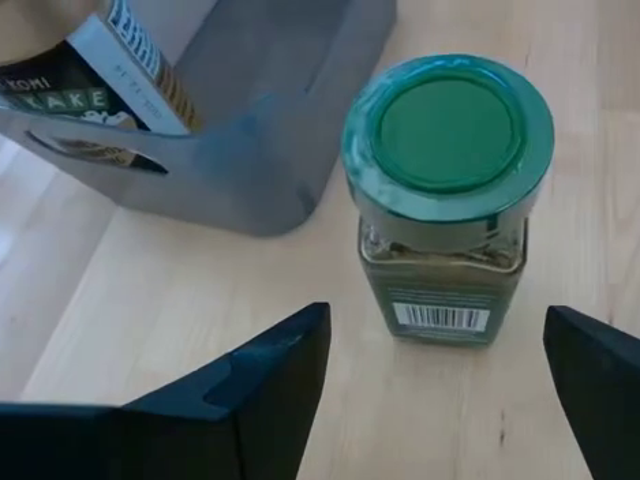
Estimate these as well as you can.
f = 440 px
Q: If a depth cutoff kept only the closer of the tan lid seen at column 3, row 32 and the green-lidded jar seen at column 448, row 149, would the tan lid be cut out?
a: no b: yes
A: b: yes
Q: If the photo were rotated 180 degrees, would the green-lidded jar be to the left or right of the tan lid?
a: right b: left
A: b: left
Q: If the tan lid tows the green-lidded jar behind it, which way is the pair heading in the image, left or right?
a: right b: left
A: b: left
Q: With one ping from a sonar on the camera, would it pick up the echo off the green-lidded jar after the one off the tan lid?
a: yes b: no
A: b: no
